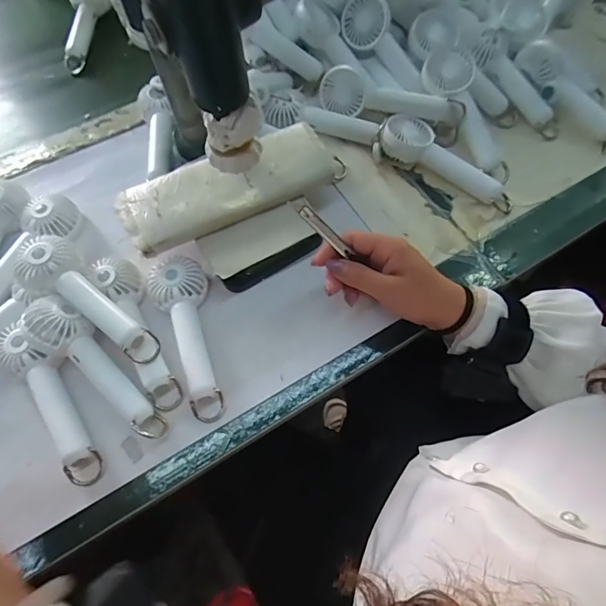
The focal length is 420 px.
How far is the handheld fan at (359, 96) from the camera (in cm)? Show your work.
Opposite edges: (320, 82), (459, 128)
True size ≈ 17.3 cm
Size in pixels = √((459 - 320)² + (128 - 82)²) = 146 px
Depth = focal length · true size / size in pixels = 420 · 17.3 / 146 = 49.8 cm
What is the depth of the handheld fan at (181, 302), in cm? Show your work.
Opposite edges: (166, 258), (223, 412)
True size ≈ 15.5 cm
Size in pixels = √((223 - 166)² + (412 - 258)²) = 164 px
Depth = focal length · true size / size in pixels = 420 · 15.5 / 164 = 39.7 cm
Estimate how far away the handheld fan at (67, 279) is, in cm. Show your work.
Opposite edges: (17, 250), (160, 346)
True size ≈ 15.7 cm
Size in pixels = √((160 - 17)² + (346 - 250)²) = 172 px
Depth = focal length · true size / size in pixels = 420 · 15.7 / 172 = 38.3 cm
